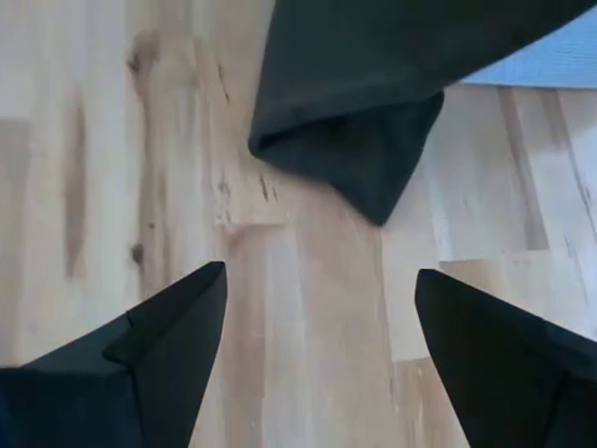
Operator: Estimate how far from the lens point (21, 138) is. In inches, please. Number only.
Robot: 7.5
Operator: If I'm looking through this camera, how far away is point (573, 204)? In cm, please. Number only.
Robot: 29.2
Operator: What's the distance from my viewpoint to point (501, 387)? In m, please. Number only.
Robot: 0.073
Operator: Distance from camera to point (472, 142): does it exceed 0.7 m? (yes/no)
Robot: no
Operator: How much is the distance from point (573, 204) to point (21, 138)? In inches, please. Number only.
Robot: 13.7
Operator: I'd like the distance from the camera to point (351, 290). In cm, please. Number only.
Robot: 22.7
